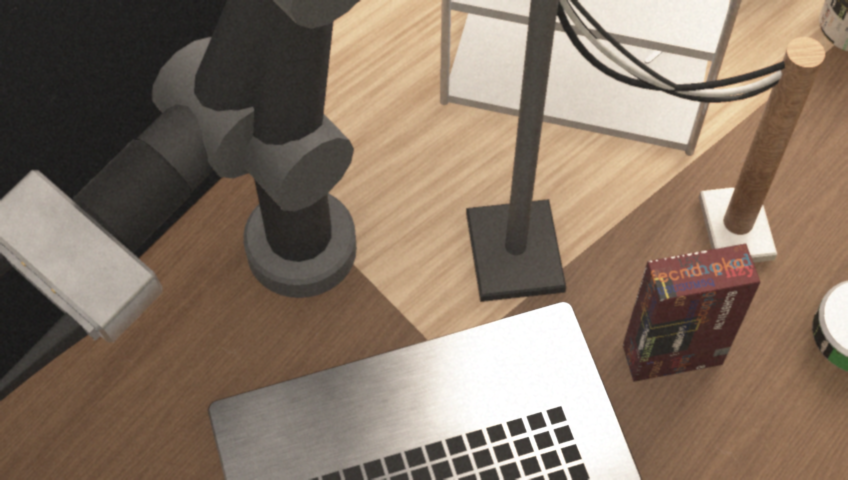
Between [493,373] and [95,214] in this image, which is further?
[493,373]

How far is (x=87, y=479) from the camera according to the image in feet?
4.042

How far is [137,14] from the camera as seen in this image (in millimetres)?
1645

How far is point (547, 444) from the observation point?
123.4 centimetres

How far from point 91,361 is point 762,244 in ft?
2.113

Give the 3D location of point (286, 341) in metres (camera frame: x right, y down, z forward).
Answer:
(-0.129, 0.095, 1.297)

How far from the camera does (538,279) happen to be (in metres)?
1.311

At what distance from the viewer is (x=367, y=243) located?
1348 mm

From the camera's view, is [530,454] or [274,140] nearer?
[274,140]

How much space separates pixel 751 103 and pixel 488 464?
484 mm

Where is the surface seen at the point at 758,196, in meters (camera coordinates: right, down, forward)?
(0.307, -0.040, 1.272)

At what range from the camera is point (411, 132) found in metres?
1.410

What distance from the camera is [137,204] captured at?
3.629ft

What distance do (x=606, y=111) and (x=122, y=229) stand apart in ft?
1.761

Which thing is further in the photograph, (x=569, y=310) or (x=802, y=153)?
(x=802, y=153)

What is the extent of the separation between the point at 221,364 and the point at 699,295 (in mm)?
445

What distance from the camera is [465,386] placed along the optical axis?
1262 mm
